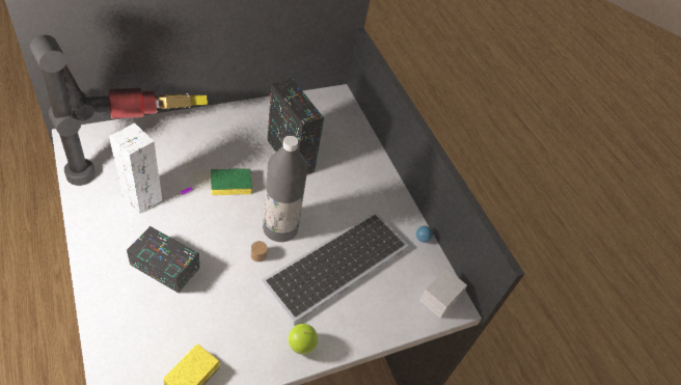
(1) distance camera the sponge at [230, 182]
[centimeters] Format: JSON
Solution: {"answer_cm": 149}
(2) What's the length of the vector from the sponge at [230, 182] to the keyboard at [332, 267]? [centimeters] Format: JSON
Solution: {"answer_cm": 34}
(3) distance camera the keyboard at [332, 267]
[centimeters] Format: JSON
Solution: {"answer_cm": 139}
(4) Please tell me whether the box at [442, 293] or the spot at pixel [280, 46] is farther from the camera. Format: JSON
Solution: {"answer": "spot at pixel [280, 46]"}
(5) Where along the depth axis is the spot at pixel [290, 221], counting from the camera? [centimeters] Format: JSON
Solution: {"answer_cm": 138}
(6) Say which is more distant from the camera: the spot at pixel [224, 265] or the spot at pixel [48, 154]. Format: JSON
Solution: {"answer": "spot at pixel [48, 154]"}
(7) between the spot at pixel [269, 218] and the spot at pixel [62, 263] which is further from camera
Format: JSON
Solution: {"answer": "spot at pixel [62, 263]"}
